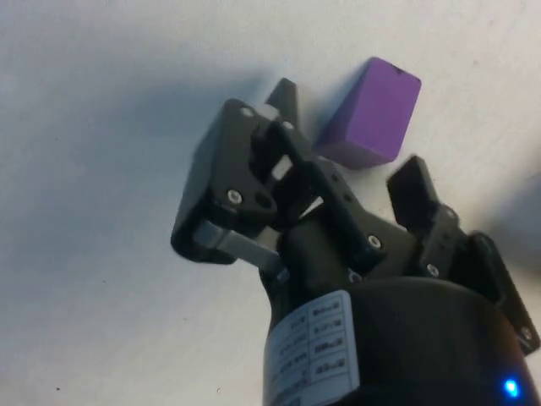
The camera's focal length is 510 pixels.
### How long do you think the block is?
0.056m

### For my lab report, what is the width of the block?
0.033m

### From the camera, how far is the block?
0.237m

